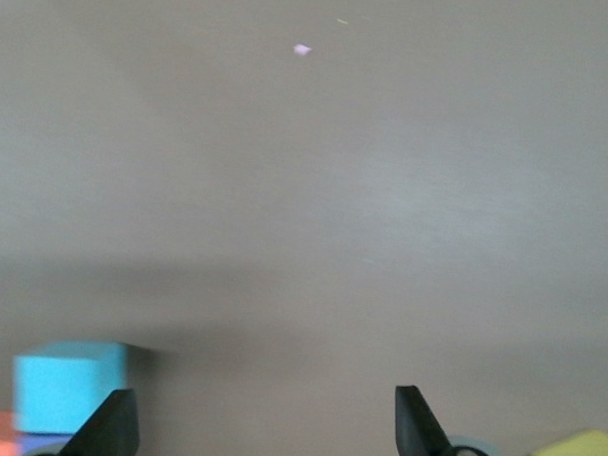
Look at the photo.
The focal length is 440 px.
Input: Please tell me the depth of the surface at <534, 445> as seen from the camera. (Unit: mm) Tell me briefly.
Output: The depth of the surface at <534, 445> is 407 mm.
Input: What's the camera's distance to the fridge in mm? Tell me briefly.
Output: I can't answer that: there isn't a fridge in the photo.
